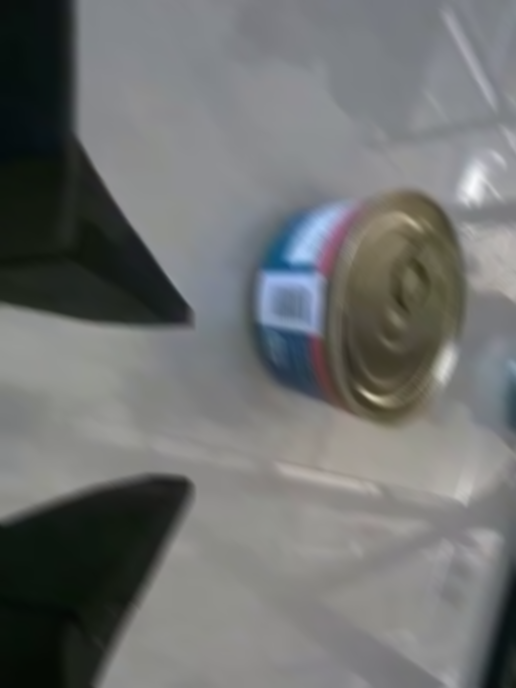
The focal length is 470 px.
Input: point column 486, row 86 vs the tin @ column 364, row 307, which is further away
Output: It would be point column 486, row 86.
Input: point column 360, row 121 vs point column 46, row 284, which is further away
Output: Point column 360, row 121 is more distant.
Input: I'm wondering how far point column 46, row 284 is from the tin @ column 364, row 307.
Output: Looks like 11.0cm.
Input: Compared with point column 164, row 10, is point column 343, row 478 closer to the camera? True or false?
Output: false
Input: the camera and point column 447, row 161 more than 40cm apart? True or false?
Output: false
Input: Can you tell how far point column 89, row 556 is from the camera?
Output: 7.0cm.
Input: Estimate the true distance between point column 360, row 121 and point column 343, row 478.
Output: The distance is about 17.2cm.
